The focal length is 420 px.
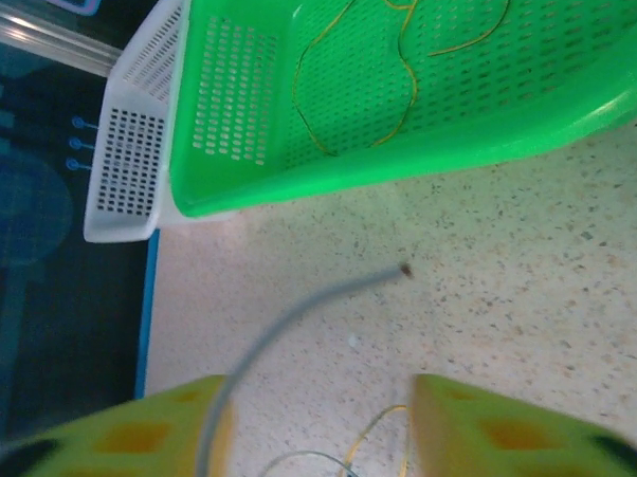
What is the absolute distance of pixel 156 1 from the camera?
0.599 metres

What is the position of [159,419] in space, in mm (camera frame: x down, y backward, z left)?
(31, -71, 28)

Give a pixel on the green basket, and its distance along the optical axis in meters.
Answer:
(292,190), 0.214 meters

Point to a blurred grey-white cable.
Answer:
(292, 317)

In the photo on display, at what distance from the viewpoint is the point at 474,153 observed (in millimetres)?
137

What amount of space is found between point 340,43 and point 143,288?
56.0cm

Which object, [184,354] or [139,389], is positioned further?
[139,389]

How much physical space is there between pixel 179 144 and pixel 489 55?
0.840ft

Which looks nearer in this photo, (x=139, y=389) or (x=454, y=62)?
(x=454, y=62)

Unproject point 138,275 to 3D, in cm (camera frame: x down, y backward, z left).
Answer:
(6.5, -72.3, 31.7)

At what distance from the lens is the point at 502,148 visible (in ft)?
0.427

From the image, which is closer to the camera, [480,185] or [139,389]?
[480,185]

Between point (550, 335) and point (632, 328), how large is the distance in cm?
3.3

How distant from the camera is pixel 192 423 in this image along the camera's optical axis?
6.9cm

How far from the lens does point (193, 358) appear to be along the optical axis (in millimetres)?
509

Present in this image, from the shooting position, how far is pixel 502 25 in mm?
236

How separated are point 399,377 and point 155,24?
471 millimetres

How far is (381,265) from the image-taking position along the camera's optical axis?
0.290m

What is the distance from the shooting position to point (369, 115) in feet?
1.021
